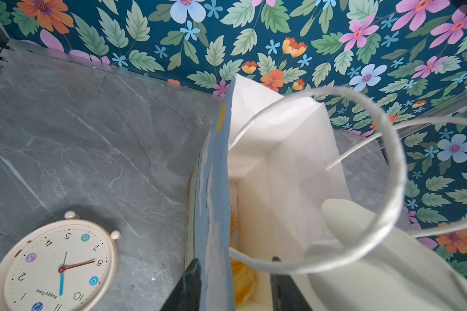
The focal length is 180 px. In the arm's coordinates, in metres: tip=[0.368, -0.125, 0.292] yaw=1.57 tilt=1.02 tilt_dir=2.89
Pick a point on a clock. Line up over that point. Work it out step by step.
Clock: at (55, 273)
Where the gripper would land: (229, 269)
Error right in the image ~ -0.157 m
Error up in the image ~ -0.001 m
Image right, in the arm's axes = (cos(yaw), sin(yaw)) = (cos(1.57), sin(1.57)) = (0.001, 1.000)
Image up, in the arm's axes = (-sin(yaw), cos(yaw)) = (-1.000, 0.001)
Move = error right * image right + error up * image up = -0.157 * (0.001, 1.000) + (-0.001) * (-1.000, 0.001) = (0.001, -0.157) m
Goal = tip + move = (0.368, -0.125) + (0.001, -0.157) = (0.369, -0.282) m
Distance to move = sqrt(0.001**2 + (-0.157)**2) = 0.157 m
Lined up to begin with (within 0.02 m)? 0.157 >= 0.02, so no
